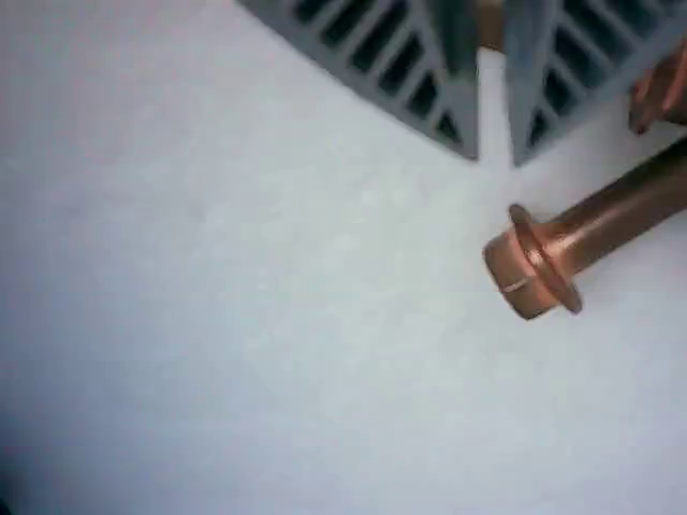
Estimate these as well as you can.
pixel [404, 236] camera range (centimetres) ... 19
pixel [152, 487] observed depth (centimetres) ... 15
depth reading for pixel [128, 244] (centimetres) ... 19
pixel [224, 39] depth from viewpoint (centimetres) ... 24
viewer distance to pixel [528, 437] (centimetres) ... 16
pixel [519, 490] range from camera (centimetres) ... 15
